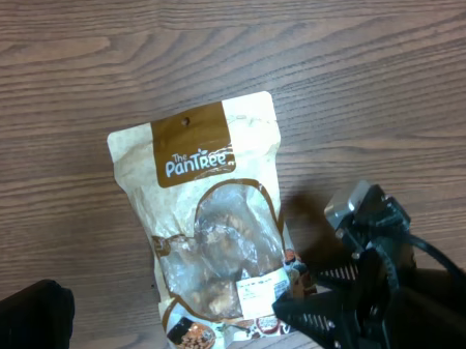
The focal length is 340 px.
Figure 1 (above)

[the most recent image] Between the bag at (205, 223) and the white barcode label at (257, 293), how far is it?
7.8 cm
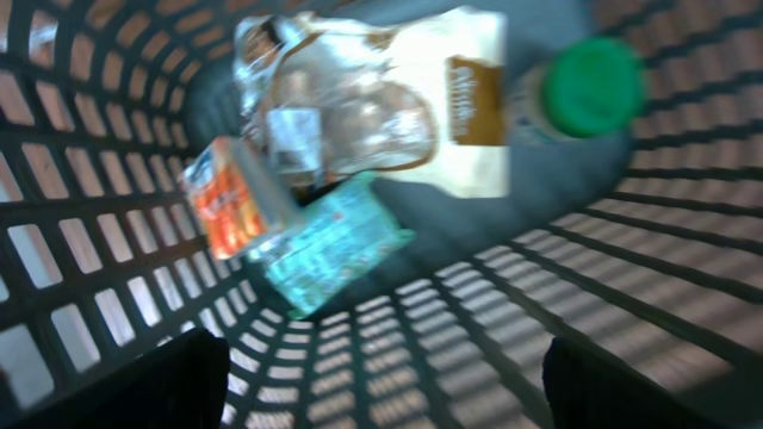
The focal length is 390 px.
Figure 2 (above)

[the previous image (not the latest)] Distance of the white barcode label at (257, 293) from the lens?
30.1 cm
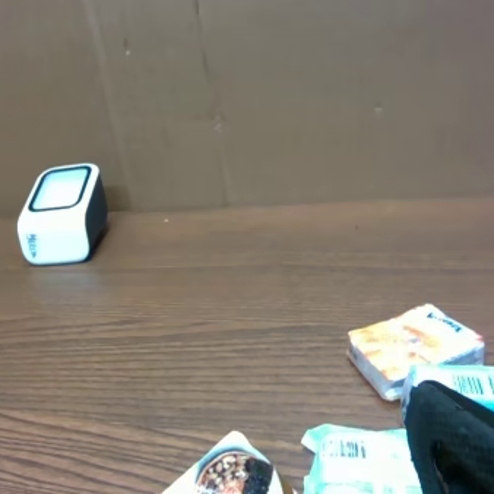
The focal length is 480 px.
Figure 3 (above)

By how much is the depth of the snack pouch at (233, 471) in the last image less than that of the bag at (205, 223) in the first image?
5.2 cm
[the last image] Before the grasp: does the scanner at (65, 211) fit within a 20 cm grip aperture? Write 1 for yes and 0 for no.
1
